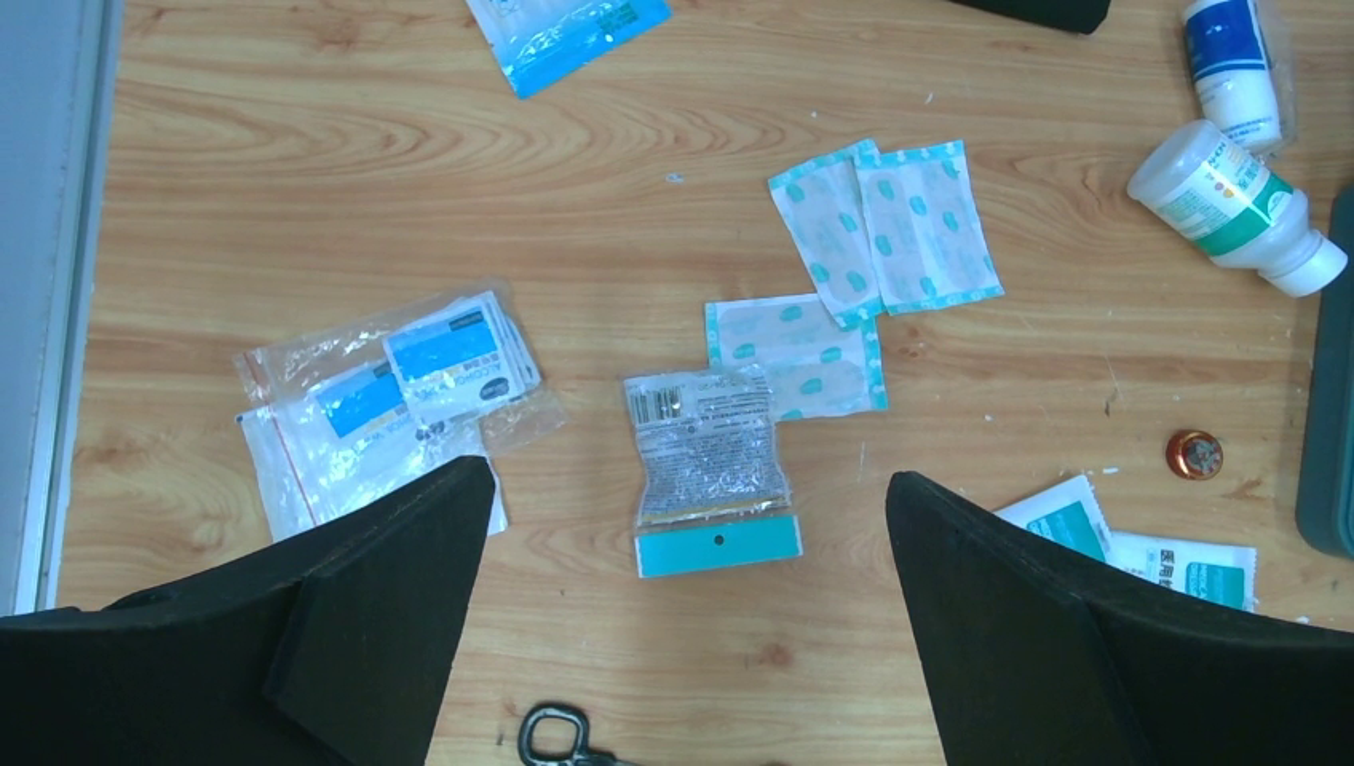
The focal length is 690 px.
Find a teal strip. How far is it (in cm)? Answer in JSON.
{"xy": [754, 541], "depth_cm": 33.4}
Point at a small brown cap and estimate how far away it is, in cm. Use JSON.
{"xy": [1191, 447], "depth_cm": 35.1}
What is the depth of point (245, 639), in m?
0.068
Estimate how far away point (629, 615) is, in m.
0.336
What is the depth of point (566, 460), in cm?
34.1
